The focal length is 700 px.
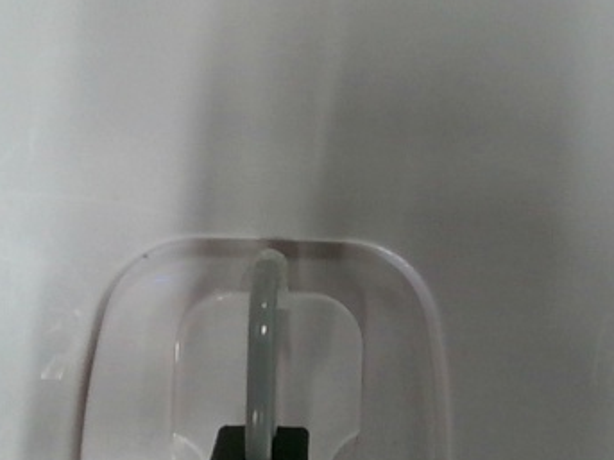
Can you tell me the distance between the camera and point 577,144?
0.683 feet

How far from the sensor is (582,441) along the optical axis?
205 mm

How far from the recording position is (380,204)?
8.11 inches

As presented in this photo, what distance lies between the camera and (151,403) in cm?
19.3

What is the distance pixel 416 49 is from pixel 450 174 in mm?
38

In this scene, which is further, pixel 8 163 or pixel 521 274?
pixel 521 274

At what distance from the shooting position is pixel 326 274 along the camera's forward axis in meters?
0.204

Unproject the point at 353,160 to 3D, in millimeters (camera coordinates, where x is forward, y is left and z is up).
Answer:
(204, -14, 21)

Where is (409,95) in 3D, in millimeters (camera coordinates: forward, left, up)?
(204, -30, 40)

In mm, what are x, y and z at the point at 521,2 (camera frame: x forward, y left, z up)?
(205, -64, 68)

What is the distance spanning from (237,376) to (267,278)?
0.030 meters

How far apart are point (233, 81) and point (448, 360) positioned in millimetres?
103

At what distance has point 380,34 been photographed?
20.2 centimetres

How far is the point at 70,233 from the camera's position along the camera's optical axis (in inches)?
7.52

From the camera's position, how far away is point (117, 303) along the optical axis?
193 millimetres

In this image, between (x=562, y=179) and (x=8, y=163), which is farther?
(x=562, y=179)

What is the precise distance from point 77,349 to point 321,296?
69mm

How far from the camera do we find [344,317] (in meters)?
0.203

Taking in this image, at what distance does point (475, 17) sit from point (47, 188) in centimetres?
13.3

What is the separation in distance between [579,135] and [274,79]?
0.305ft
